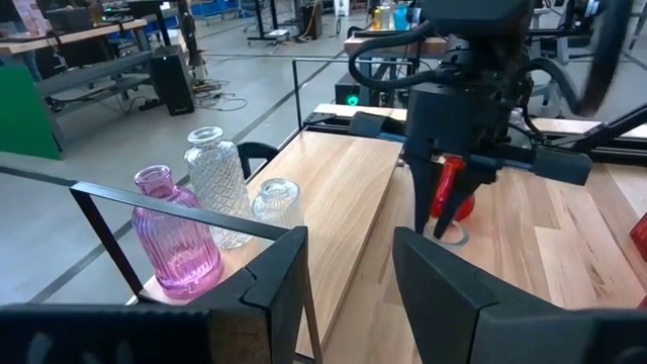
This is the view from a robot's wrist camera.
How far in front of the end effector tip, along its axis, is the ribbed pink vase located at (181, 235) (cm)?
16.5cm
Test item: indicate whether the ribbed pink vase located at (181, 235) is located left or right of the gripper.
left
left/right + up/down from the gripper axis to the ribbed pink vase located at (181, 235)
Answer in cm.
left 14.1cm and down 8.8cm
